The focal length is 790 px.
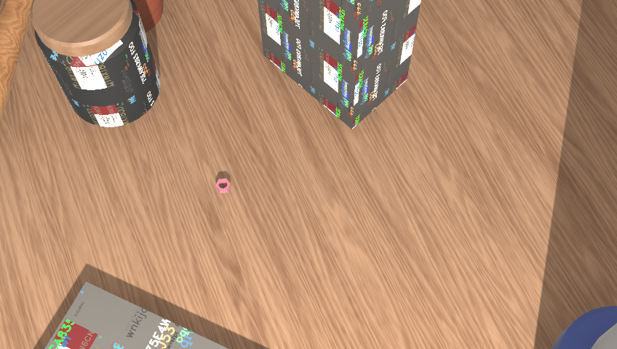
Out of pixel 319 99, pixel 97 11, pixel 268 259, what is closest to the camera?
pixel 97 11

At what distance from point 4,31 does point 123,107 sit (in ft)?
0.418

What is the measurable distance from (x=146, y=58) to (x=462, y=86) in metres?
0.248

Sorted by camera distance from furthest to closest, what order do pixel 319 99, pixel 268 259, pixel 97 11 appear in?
pixel 319 99 > pixel 268 259 > pixel 97 11

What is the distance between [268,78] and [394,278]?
0.193 metres

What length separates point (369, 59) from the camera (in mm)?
548

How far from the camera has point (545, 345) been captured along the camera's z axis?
0.541 metres

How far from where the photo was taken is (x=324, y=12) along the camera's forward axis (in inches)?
20.50

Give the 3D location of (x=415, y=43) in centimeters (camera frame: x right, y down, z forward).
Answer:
(8.8, -10.8, 65.3)

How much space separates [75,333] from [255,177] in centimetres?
17.0

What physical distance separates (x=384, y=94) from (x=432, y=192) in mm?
87

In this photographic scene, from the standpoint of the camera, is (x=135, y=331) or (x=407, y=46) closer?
(x=135, y=331)

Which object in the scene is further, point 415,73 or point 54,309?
point 415,73

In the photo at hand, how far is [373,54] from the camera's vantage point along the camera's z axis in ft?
1.798

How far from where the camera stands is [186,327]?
21.63 inches

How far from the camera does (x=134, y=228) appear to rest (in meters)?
0.583

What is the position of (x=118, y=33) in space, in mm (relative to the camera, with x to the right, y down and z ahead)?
(-128, -95, 536)

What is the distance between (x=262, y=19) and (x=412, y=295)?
0.770ft

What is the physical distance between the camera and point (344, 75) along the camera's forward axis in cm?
56.2

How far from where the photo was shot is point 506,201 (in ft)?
1.931

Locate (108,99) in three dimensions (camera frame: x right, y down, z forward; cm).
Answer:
(-14.7, -5.5, 58.0)

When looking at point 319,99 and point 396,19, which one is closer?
point 396,19

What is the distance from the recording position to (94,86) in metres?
0.563
